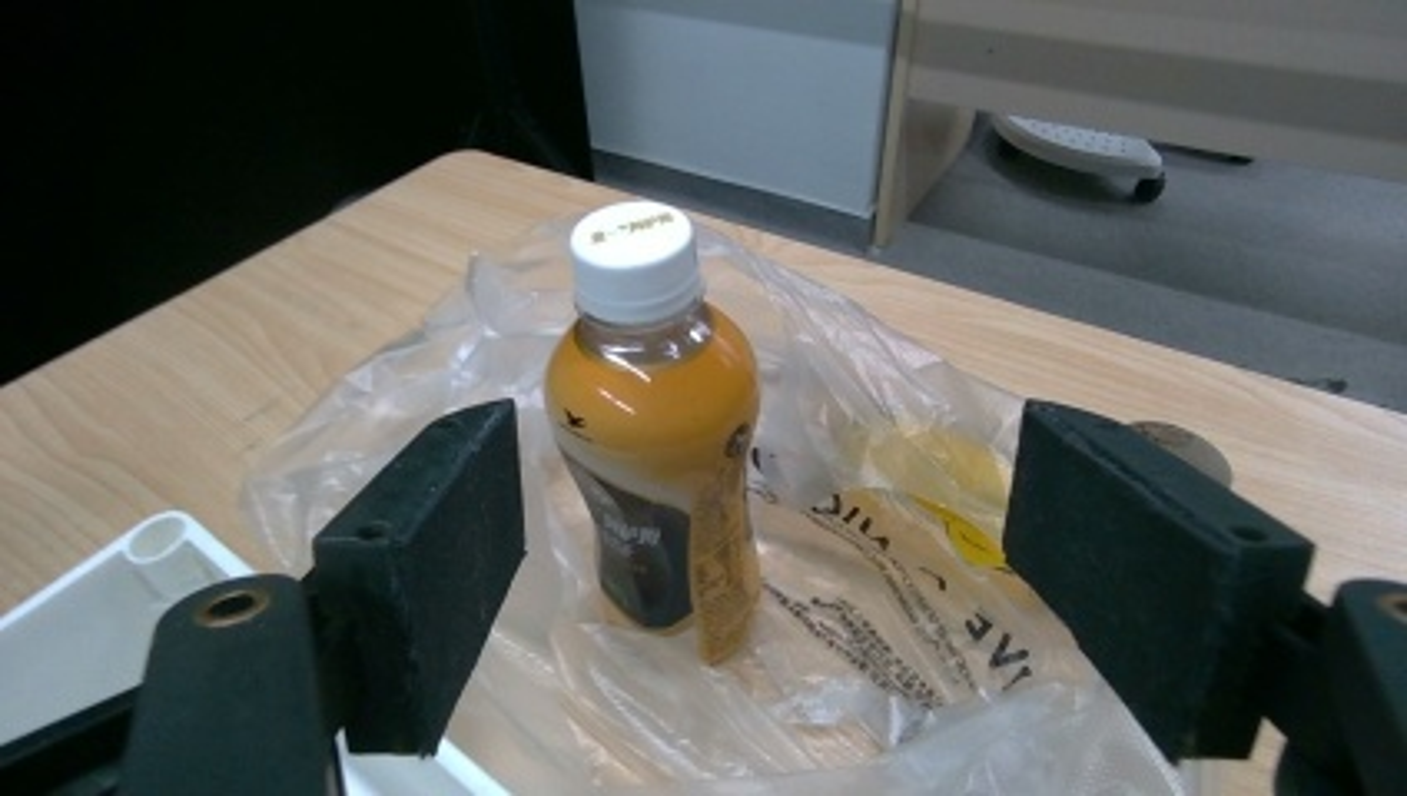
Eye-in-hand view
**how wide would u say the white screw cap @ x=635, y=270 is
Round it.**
3 cm.

